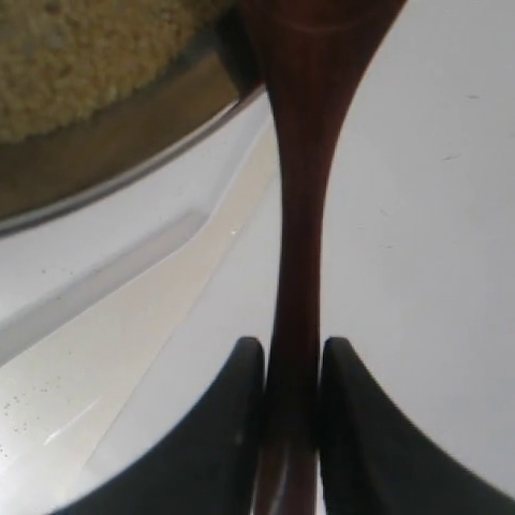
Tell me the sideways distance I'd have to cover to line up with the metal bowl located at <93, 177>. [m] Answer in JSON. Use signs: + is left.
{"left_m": 0.032}
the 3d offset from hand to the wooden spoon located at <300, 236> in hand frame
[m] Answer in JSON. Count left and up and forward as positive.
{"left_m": -0.002, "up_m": 0.034, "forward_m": -0.001}
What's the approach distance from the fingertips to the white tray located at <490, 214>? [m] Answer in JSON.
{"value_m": 0.271}
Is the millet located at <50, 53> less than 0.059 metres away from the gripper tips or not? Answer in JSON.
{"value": false}
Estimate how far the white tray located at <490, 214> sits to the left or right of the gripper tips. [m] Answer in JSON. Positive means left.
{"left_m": -0.149}
